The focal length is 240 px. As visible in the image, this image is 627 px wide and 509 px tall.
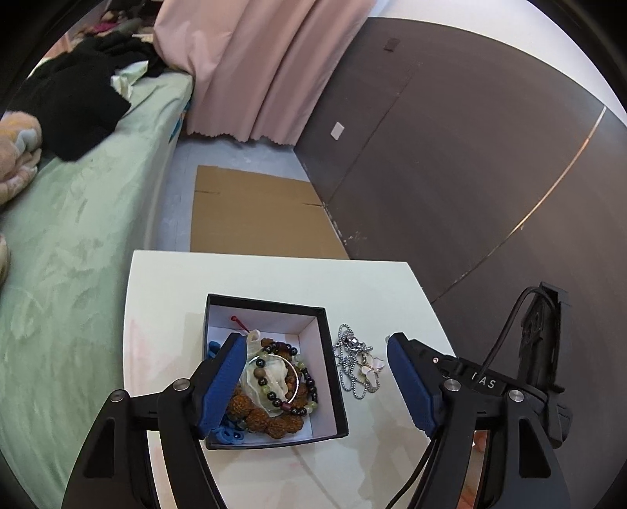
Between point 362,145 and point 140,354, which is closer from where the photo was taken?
point 140,354

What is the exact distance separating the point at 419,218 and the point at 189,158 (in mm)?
1131

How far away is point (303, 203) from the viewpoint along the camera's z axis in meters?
1.20

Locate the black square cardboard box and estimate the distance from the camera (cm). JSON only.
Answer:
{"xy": [333, 376], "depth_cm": 17.8}

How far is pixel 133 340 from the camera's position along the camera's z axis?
16.1cm

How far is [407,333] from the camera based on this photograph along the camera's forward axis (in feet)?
1.05

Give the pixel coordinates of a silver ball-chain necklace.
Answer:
[353,364]

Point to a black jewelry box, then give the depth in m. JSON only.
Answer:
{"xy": [328, 353], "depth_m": 0.190}

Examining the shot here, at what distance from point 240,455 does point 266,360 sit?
0.292 feet

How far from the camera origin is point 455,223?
646mm

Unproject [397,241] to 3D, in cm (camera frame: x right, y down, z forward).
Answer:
(30.2, -11.4, 85.1)

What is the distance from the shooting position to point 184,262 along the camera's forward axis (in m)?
0.23

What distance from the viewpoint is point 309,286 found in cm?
29.4

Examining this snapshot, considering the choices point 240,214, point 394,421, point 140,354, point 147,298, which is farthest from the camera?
point 240,214

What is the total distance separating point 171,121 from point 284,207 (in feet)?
2.21

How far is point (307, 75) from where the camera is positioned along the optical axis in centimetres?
104.9

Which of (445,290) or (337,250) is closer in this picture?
(445,290)

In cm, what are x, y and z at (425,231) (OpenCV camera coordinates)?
(37.1, -13.6, 74.6)

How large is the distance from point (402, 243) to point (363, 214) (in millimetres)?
248

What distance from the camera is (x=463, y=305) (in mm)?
624

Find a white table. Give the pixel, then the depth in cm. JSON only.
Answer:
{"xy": [274, 282], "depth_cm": 27.5}
